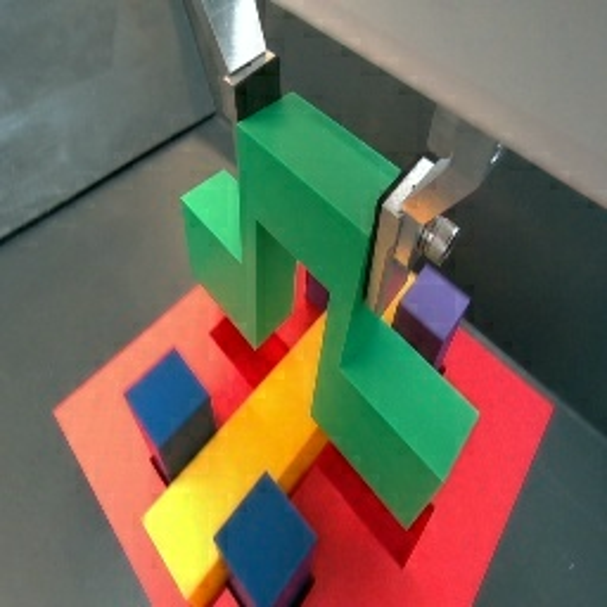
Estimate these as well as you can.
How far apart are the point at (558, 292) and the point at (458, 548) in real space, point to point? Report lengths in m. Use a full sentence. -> The point at (558, 292) and the point at (458, 548) are 0.18m apart.
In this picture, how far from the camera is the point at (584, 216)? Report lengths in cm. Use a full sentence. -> The estimated depth of the point at (584, 216) from the camera is 26cm.
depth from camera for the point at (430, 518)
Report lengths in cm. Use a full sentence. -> The camera sees the point at (430, 518) at a depth of 21cm.
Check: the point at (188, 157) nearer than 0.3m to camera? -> No.
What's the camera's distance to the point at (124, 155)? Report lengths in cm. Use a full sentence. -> The distance between the lens and the point at (124, 155) is 43cm.
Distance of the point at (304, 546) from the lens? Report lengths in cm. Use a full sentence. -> The distance from the camera to the point at (304, 546) is 15cm.
